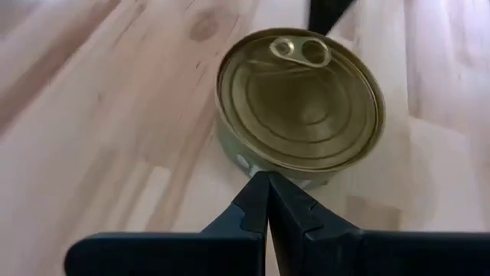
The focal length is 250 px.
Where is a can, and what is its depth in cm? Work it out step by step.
Location: (300, 103)
Edges: (215, 88), (383, 126)
Apparent size = √((383 - 215)² + (126 - 88)²) = 172 px
Physical size ≈ 8.3 cm
Depth = focal length · physical size / apparent size = 250 · 8.3 / 172 = 12.1 cm
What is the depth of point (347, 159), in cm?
11.3
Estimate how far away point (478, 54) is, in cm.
21.3
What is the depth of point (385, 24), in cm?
21.4
